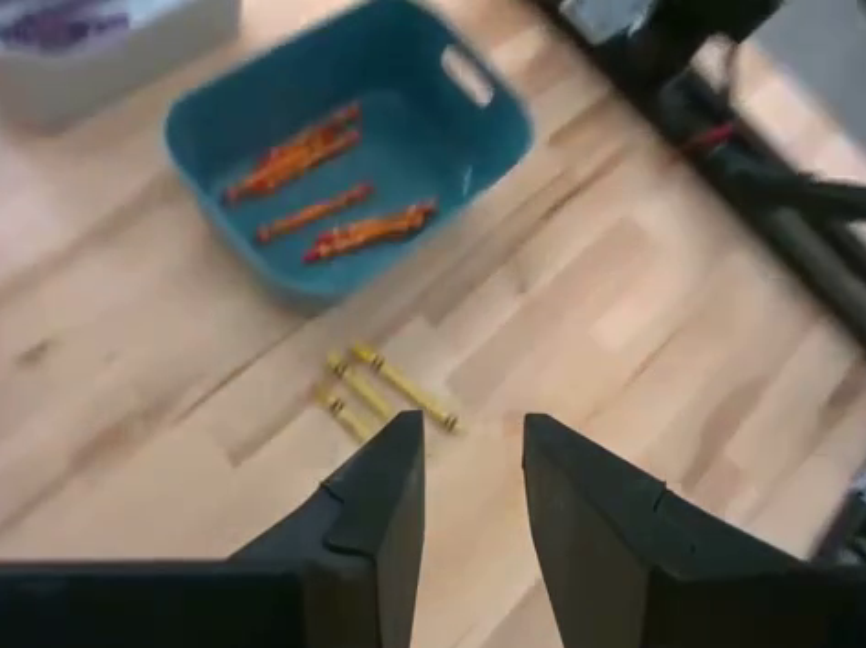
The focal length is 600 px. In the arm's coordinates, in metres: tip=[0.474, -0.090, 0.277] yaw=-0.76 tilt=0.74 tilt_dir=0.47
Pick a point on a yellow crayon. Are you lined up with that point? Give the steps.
Yellow crayon: pixel (337, 363)
Where the gripper would land if it went straight down: (306, 512)
Offset right in the image ≈ 0.014 m
Offset up in the image ≈ 0.093 m
Image right, in the arm's axes = (cos(yaw), sin(yaw)) = (cos(-0.76), sin(-0.76)) = (0.725, -0.689)
Image up, in the arm's axes = (-sin(yaw), cos(yaw)) = (0.689, 0.725)
Move = offset right × image right + offset up × image up = 0.014 × (0.725, -0.689) + 0.093 × (0.689, 0.725) = (0.074, 0.058) m
New position = tip + move = (0.474, -0.090) + (0.074, 0.058) = (0.548, -0.032) m
Length of the move = √(0.074² + 0.058²) = 0.094 m
Lined up (within 0.02 m)? 0.094 ≥ 0.02, so no
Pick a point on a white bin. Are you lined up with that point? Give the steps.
White bin: pixel (44, 90)
Where the gripper would land if it went straight down: (306, 512)
Offset right in the image ≈ -0.175 m
Offset up in the image ≈ 0.235 m
Image right, in the arm's axes = (cos(yaw), sin(yaw)) = (cos(-0.76), sin(-0.76)) = (0.725, -0.689)
Image up, in the arm's axes = (-sin(yaw), cos(yaw)) = (0.689, 0.725)
Move = offset right × image right + offset up × image up = -0.175 × (0.725, -0.689) + 0.235 × (0.689, 0.725) = (0.035, 0.291) m
New position = tip + move = (0.474, -0.090) + (0.035, 0.291) = (0.509, 0.201) m
Length of the move = √(0.035² + 0.291²) = 0.293 m
Lined up (within 0.02 m)? 0.293 ≥ 0.02, so no
